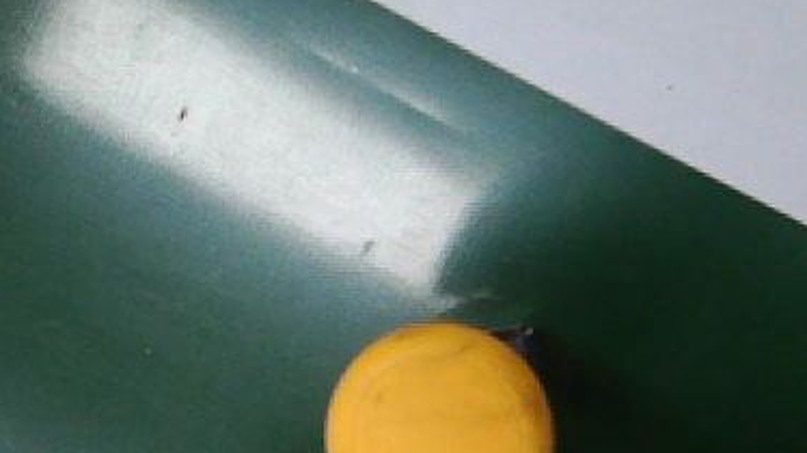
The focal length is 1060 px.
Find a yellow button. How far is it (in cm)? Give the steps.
Position in the image: (439, 421)
Endpoints: (326, 437), (553, 437)
Size in the image = 553 - 326 = 227 px
Real size ≈ 3.3 cm
Distance = focal length * real size / size in the image = 1060 * 3.3 / 227 = 15.4 cm
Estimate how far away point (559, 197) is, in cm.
24.1
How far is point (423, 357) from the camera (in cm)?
15.3
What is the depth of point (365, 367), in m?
0.156
